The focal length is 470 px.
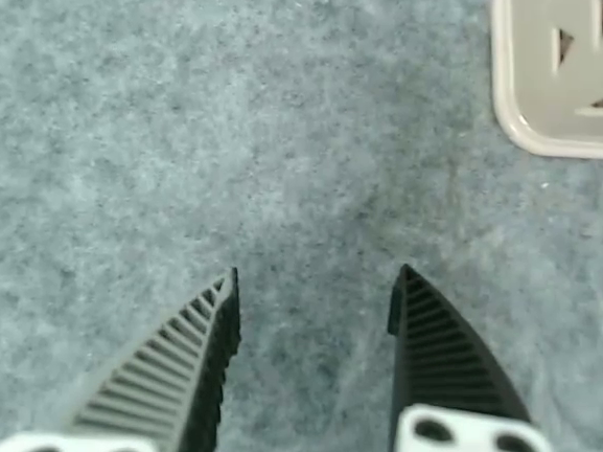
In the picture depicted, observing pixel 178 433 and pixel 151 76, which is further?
pixel 151 76

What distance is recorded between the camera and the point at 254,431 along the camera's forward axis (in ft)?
0.490

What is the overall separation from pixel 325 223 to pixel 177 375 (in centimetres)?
7.9

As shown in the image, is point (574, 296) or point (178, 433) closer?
point (178, 433)

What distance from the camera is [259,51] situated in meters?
0.164

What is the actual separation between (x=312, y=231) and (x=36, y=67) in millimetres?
107

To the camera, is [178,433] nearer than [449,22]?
Yes

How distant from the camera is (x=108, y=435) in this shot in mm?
76

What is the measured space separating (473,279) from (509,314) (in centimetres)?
1.6

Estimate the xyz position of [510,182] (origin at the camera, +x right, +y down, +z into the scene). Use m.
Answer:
(0.072, -0.015, 0.165)

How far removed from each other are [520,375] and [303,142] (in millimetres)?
106

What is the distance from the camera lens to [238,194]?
0.157m

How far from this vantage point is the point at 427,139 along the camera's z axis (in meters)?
0.164

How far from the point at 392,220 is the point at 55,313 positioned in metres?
0.113

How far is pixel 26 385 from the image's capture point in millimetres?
145

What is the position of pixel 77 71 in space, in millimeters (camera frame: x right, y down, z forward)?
(-74, -51, 156)

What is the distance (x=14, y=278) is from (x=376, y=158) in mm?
124

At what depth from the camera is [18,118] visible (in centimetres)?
15.3

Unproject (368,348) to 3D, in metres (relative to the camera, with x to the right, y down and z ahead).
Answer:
(0.022, 0.040, 0.155)

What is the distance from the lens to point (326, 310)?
0.155 metres

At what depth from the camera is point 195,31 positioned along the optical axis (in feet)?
0.529
